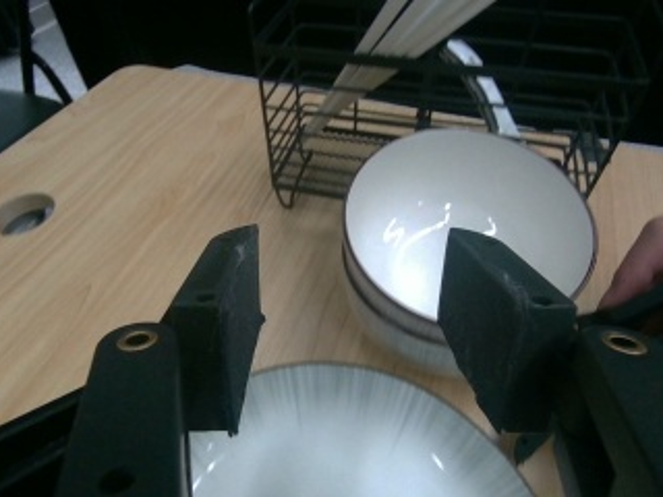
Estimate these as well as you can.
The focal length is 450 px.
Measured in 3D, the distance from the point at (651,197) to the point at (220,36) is 134 cm.
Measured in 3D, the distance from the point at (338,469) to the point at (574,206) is 17 cm.
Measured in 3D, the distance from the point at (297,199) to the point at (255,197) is 3 cm.
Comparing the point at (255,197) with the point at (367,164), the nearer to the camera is the point at (367,164).
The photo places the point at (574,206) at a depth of 22 cm.
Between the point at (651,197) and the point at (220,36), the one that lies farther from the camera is the point at (220,36).
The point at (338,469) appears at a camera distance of 21 cm.
